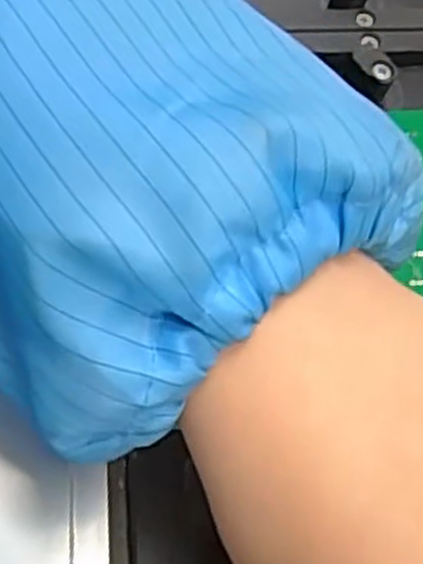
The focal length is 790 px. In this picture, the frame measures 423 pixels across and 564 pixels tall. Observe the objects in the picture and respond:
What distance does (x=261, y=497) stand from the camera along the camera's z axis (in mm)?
146

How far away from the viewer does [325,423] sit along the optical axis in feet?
0.457

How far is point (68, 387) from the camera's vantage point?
0.446 ft

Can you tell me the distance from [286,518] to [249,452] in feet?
0.044

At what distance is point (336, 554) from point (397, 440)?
22mm

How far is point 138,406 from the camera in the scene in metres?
0.136

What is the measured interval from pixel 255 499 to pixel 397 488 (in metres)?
0.025

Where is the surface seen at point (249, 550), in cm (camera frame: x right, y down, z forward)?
(0.7, 4.9, 15.4)

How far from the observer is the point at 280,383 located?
139 mm

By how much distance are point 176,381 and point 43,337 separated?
2.3cm

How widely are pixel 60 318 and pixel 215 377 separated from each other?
2.9 centimetres

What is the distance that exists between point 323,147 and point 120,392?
0.176 ft

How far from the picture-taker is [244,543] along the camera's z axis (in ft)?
0.505

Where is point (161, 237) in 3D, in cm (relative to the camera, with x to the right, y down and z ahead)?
(-0.8, -0.7, 12.6)

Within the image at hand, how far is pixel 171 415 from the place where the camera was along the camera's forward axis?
144 millimetres

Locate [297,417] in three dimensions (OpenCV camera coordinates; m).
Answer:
(0.015, 0.022, 0.139)

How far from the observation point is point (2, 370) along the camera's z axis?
17.0cm

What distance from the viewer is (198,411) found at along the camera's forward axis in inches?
5.67
